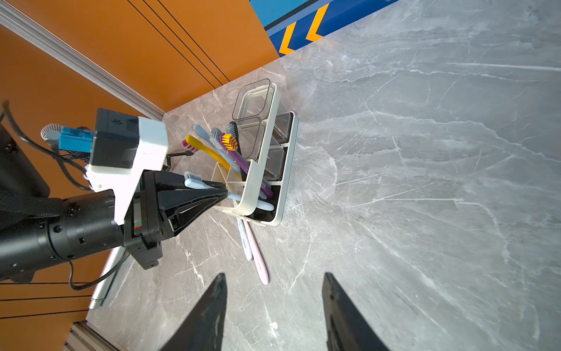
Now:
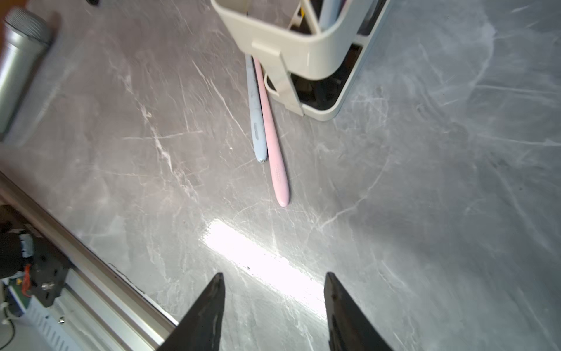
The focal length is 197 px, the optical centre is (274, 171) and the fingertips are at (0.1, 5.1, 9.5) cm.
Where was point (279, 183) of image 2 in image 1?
[261, 270]
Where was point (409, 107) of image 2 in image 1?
[312, 204]
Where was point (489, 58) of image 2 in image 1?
[336, 171]
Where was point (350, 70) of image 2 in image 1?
[278, 197]
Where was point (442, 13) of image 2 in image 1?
[312, 158]
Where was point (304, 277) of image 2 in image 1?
[287, 331]
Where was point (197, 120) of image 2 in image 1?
[214, 248]
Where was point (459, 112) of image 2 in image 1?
[333, 199]
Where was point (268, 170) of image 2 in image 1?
[254, 264]
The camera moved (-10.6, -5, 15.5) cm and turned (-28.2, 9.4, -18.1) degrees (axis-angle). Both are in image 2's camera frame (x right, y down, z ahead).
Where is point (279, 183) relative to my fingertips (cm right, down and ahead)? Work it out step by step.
In image 1: (261, 270)
Lens distortion: small
With the camera's turn undone = (261, 270) rotated by (28.2, -9.4, 18.1) degrees = (217, 155)
Disparity in x = 217 - 279 = -62 px
Pixels from centre = 217 - 274 = -57 px
Depth = (focal length * move right - pixels from centre * move ahead) / disparity = (197 * (-10.6) - (-57) * 15.5) / (-62) = (-2088.2 - (-883.5)) / (-62) = -1204.7 / (-62) = 19.4 cm
Right of the camera = (x - centre x) * depth / focal length = (279 - 274) * 19.4 / 197 = 0.5 cm
Down from the camera = (y - centre y) * depth / focal length = (183 - 171) * 19.4 / 197 = 1.2 cm
From the fingertips = (right, down, depth) - fingertips = (0.5, 1.2, 19.4) - (0.1, 5.1, 9.5) = (0.4, -3.9, 9.9) cm
If I closed now, would that point be between the fingertips? no
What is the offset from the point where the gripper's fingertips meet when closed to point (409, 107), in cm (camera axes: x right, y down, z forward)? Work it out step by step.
In image 1: (312, 204)
Lens distortion: small
With the camera's turn undone = (312, 204) rotated by (28.2, -9.4, 18.1) degrees = (283, 111)
Disparity in x = 283 - 409 = -126 px
Pixels from centre = 283 - 274 = 9 px
Depth = (focal length * move right - pixels from centre * move ahead) / disparity = (197 * (-10.6) - 9 * 15.5) / (-126) = (-2088.2 - 139.5) / (-126) = -2227.7 / (-126) = 17.7 cm
Right of the camera ≈ 12.2 cm
Down from the camera ≈ -5.3 cm
From the fingertips = (right, down, depth) - fingertips = (12.2, -5.3, 17.7) - (0.1, 5.1, 9.5) = (12.1, -10.4, 8.2) cm
If I closed now, would that point be between the fingertips? no
